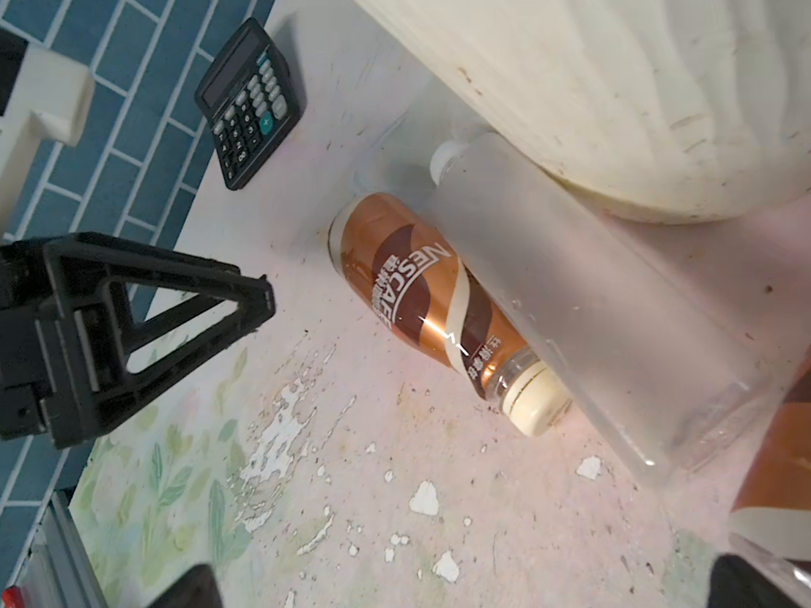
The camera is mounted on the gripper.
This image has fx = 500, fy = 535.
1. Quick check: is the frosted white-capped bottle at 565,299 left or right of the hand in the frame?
Right
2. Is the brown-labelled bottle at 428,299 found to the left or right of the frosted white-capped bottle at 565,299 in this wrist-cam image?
Left
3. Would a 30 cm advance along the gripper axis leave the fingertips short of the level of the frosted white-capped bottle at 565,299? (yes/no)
No
